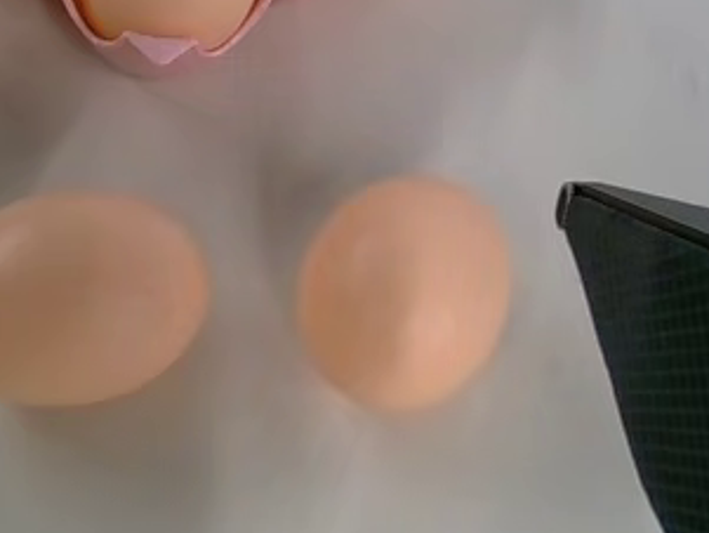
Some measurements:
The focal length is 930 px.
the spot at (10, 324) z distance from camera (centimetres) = 14.1
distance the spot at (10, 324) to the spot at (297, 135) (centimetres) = 9.7
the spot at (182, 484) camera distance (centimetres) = 16.5
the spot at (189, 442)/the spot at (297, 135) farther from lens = spot at (297, 135)
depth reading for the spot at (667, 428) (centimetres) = 8.9
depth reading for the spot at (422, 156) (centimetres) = 22.2
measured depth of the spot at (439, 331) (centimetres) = 15.9
